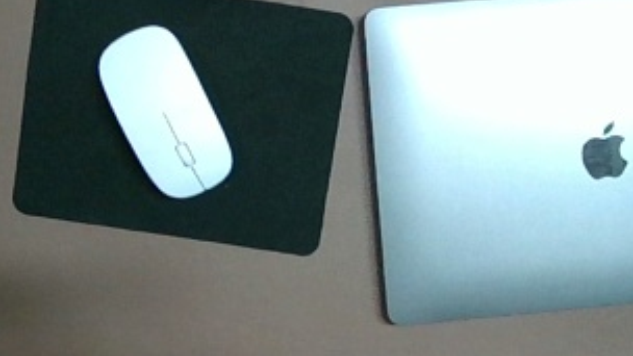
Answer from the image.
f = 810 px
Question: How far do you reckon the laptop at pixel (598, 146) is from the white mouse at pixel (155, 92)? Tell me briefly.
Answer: roughly 0.29 m

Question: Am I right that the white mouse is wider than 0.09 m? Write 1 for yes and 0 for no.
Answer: 0

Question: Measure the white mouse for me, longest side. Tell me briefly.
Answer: close to 0.11 m

